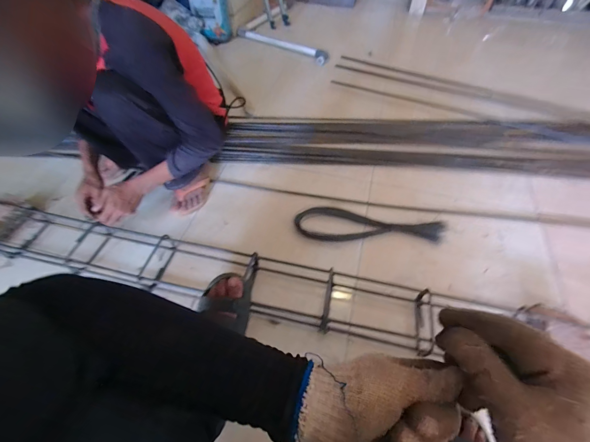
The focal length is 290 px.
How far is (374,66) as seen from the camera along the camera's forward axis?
59.82 inches

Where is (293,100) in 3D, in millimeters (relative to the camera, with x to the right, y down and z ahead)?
(-5, -528, 1287)

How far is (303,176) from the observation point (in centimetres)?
99.9

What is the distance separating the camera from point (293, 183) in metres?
0.98

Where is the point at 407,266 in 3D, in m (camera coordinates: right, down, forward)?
(0.301, 0.121, 0.785)

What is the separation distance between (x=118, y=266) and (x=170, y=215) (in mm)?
202

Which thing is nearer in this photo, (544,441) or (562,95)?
(544,441)

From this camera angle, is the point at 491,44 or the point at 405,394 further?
the point at 491,44

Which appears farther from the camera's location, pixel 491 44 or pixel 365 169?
pixel 491 44

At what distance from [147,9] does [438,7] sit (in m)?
2.03

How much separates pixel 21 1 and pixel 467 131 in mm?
1453

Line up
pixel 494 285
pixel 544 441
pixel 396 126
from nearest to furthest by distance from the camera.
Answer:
pixel 544 441, pixel 494 285, pixel 396 126

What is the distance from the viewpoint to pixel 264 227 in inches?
33.73

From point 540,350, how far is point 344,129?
3.573ft

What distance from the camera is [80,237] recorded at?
29.52 inches

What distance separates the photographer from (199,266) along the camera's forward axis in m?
0.78

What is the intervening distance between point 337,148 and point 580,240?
78.1cm

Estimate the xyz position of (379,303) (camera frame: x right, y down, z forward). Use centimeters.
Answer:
(20.9, 20.4, 72.7)

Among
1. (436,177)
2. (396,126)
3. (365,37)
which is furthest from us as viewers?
(365,37)

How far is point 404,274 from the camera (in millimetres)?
772

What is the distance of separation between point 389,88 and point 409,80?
0.443 ft

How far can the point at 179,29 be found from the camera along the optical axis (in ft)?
2.43

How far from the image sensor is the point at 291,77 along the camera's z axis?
141.7 centimetres
